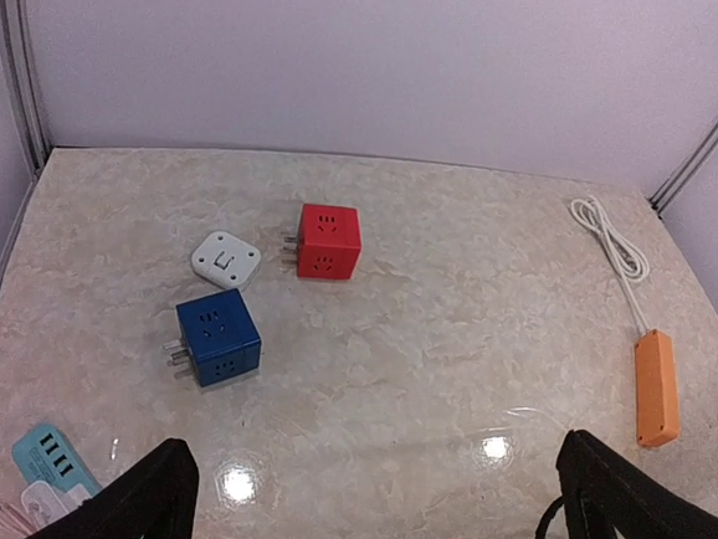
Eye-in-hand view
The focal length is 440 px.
> I need the red cube socket at (328,241) at the blue cube socket at (218,339). Do I move it left or right in the picture?
1) right 2) left
2) left
> I need the image direction: is the red cube socket at (328,241) up or down from the blue cube socket at (218,339) in this shot?
1) down 2) up
2) up
> In this wrist photo, which way must the white adapter be shifted sideways to sit at the horizontal centre?
1) left 2) right
2) right
